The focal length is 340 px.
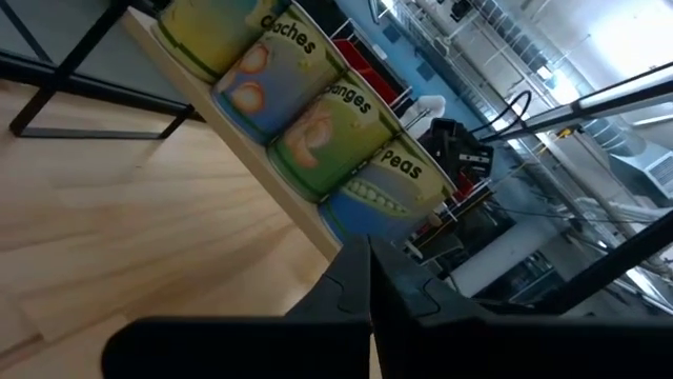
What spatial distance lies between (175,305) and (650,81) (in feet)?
11.274

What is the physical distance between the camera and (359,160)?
0.905 ft

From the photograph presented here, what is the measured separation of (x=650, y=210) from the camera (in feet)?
11.000

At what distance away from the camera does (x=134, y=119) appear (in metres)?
0.443

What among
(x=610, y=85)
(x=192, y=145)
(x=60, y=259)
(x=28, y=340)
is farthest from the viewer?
(x=610, y=85)

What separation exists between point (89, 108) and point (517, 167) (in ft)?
14.513

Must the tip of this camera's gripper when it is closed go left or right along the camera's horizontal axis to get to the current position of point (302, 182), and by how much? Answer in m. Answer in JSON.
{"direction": "left", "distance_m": 0.039}

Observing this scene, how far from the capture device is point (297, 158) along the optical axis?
27.0 cm

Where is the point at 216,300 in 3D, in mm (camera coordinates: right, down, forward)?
(-121, 106, 334)

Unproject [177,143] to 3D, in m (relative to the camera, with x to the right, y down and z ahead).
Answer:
(-0.234, -0.071, 0.491)

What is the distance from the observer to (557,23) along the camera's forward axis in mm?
3160

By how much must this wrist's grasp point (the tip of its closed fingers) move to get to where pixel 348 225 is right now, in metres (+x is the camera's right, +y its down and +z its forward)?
(-0.002, 0.007, 0.163)

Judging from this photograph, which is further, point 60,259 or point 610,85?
point 610,85

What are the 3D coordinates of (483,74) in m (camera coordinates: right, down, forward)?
(1.674, -1.378, 3.929)

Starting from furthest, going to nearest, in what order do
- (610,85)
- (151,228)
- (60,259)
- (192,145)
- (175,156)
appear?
(610,85) > (192,145) > (175,156) > (151,228) > (60,259)

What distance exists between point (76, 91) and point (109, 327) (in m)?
0.294

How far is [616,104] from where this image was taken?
9.064ft

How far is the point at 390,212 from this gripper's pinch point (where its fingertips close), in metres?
0.158

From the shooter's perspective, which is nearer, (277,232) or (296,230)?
(277,232)

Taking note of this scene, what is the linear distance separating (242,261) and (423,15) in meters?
4.495

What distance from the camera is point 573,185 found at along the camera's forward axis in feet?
12.756

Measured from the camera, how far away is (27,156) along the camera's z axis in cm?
28.2

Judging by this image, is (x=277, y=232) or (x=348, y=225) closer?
(x=348, y=225)

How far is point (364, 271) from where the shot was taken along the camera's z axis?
0.253 feet

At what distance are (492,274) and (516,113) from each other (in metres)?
1.914

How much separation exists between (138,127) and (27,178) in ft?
0.611

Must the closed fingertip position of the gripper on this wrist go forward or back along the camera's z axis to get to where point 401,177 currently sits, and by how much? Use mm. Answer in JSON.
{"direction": "forward", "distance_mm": 150}
